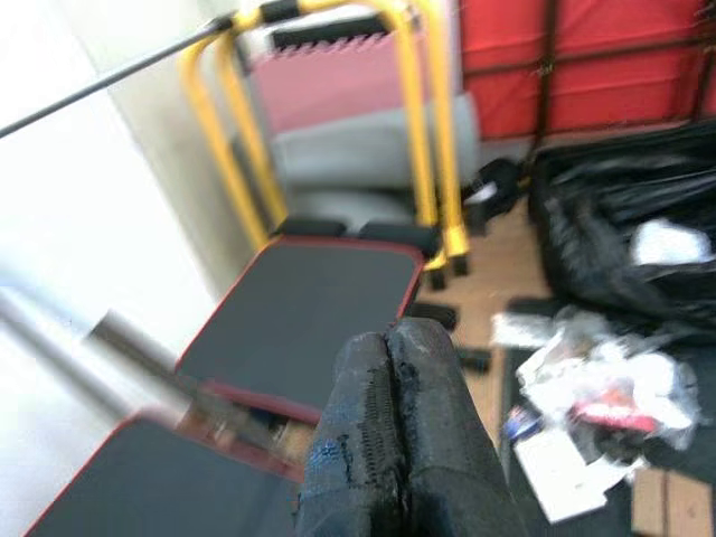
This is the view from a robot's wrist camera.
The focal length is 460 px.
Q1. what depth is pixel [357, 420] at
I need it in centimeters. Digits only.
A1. 7.0

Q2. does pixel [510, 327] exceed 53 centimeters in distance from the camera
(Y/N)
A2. Y

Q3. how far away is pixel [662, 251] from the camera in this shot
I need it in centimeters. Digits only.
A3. 96.9

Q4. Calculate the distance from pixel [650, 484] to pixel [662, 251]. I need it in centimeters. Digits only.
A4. 49.6

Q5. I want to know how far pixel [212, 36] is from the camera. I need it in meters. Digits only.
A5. 0.869

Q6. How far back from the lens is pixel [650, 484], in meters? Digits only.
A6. 0.711

